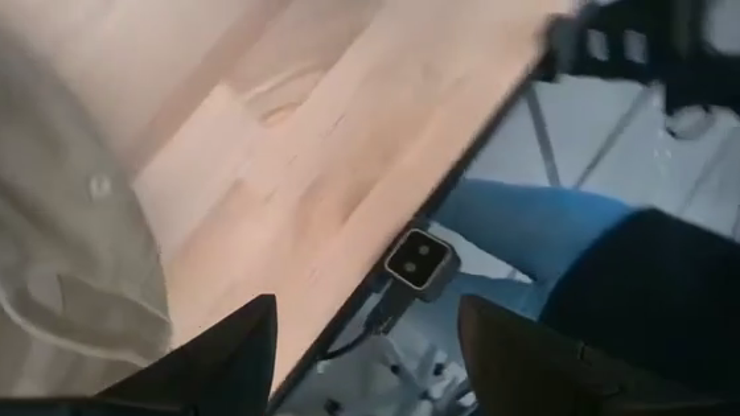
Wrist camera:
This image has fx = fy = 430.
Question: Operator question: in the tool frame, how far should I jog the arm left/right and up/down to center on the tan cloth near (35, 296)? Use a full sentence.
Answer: To line the gripper up with the tan cloth near (35, 296) in its own frame, it should move 12.4 cm left and 2.0 cm down.

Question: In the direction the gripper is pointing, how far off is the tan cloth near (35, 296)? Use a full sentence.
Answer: The approach-axis offset between the TCP and the tan cloth is 4.9 cm.

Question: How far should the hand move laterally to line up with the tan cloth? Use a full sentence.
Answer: The left-right offset of the tan cloth with respect to the end effector is 12.4 cm left.

